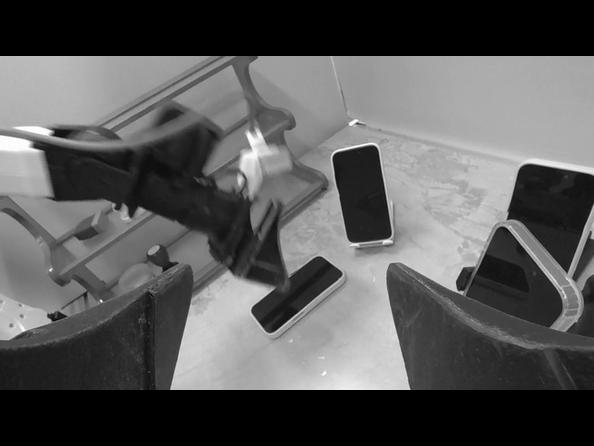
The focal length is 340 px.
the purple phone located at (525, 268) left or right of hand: Right
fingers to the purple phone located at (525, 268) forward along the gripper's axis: 3.5cm
